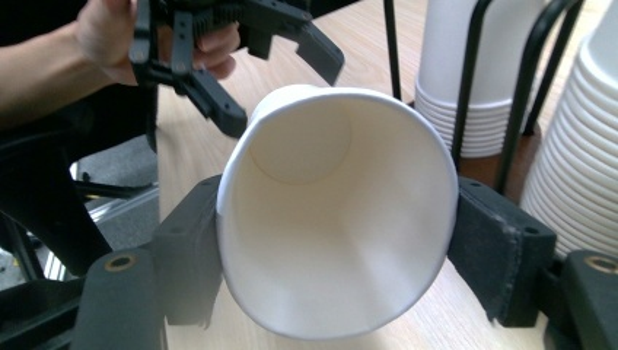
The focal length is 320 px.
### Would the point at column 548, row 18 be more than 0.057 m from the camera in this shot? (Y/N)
Y

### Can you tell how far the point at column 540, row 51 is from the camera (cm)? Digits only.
12.2

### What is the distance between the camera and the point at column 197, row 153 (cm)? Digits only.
32.8

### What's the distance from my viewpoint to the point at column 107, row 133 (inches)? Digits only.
55.5

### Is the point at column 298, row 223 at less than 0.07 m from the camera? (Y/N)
N

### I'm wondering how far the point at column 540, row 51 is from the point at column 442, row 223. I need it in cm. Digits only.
8.7

